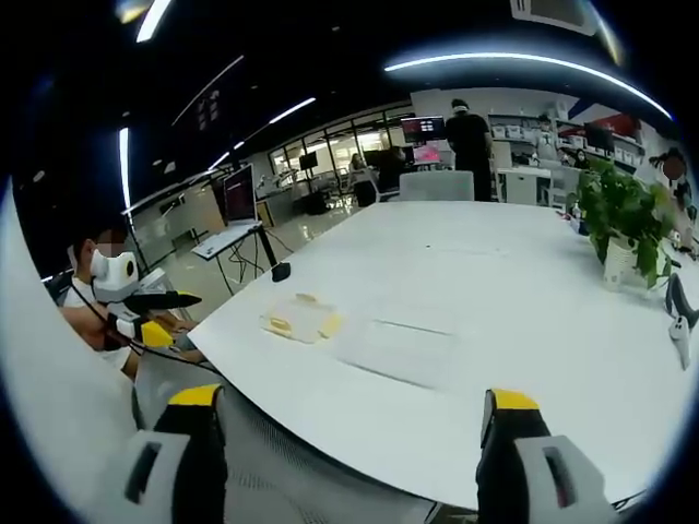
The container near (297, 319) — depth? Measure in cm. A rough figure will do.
49 centimeters
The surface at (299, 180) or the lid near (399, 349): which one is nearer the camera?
the lid near (399, 349)
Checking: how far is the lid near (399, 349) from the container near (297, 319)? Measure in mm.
239 millimeters
